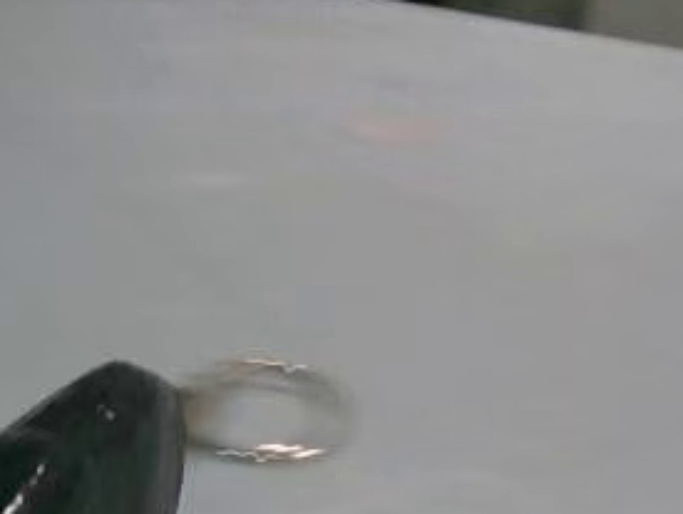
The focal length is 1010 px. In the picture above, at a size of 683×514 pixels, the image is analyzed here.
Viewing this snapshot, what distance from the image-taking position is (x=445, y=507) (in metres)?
0.240

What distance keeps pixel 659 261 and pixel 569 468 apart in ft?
0.555

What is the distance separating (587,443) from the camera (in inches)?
10.69

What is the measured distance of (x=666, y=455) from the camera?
10.55 inches

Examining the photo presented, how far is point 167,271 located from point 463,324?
0.103 m

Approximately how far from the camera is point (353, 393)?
11.22 inches

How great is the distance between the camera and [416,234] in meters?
0.406

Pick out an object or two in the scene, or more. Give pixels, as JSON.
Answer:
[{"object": "key ring", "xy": [266, 410]}]

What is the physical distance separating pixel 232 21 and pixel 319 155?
338 mm

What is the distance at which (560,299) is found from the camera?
36.0cm

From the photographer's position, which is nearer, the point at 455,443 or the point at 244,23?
the point at 455,443

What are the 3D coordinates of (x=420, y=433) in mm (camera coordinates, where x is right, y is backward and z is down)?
(21, -269, 48)

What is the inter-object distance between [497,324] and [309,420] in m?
0.094

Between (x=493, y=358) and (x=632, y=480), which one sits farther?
(x=493, y=358)

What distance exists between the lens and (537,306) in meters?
0.354

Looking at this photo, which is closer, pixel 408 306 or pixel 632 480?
pixel 632 480

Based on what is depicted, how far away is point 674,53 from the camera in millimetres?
819

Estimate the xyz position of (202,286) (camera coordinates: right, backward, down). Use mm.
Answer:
(-47, -345, 11)
